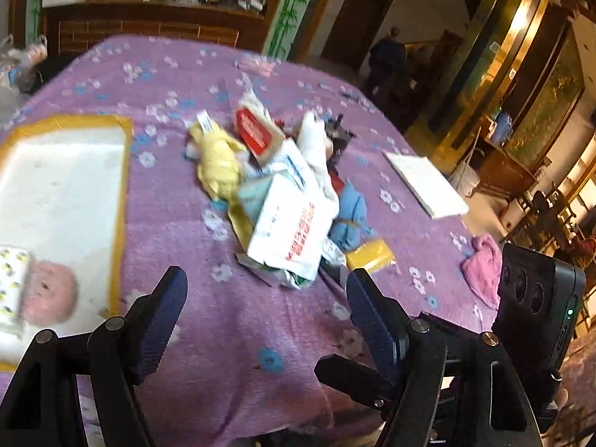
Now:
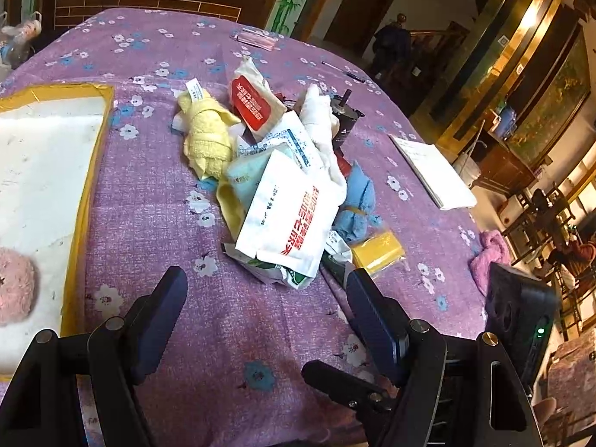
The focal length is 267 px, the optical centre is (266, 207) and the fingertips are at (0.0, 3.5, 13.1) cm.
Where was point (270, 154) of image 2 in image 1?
[272, 178]
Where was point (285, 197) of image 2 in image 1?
[286, 213]
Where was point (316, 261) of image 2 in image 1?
[314, 266]
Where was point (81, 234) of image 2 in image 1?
[114, 247]
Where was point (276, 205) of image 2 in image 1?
[279, 220]
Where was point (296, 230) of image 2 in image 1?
[297, 240]
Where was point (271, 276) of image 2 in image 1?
[277, 279]
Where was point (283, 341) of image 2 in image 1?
[288, 333]
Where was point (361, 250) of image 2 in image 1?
[354, 256]
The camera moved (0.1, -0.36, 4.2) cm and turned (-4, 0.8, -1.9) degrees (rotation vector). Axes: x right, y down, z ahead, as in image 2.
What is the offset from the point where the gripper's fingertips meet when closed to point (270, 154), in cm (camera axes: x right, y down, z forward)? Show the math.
Same point in image 1: (272, 178)
Lens distortion: small
Corrected for the turn = (272, 178) rotated by (4, -0.8, 1.9) degrees = (270, 159)
Parallax in y = 159 - 154 = 5 px, too small to triangulate
Estimated depth: about 18.7 cm
Right of the camera = (x - centre x) * depth / focal length = (270 - 266) * 18.7 / 267 = 0.3 cm
Down from the camera = (y - centre y) * depth / focal length = (154 - 207) * 18.7 / 267 = -3.7 cm
Offset = (right, down, depth) - fingertips = (0.3, -3.7, 18.7) - (0.0, 3.5, 13.1) = (0.3, -7.2, 5.6) cm
Between the fingers? no
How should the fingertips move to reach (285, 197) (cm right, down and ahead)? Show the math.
Same point in image 1: (286, 213)
Lens distortion: small
Corrected for the turn = (286, 213) rotated by (4, -0.8, 1.9) degrees = (282, 195)
Parallax in x = 282 - 285 = -3 px, too small to triangulate
Estimated depth: about 18.6 cm
Right of the camera = (x - centre x) * depth / focal length = (285 - 266) * 18.6 / 267 = 1.3 cm
Down from the camera = (y - centre y) * depth / focal length = (197 - 207) * 18.6 / 267 = -0.7 cm
Offset = (right, down, depth) - fingertips = (1.3, -0.7, 18.6) - (0.0, 3.5, 13.1) = (1.3, -4.2, 5.5) cm
Between the fingers? no
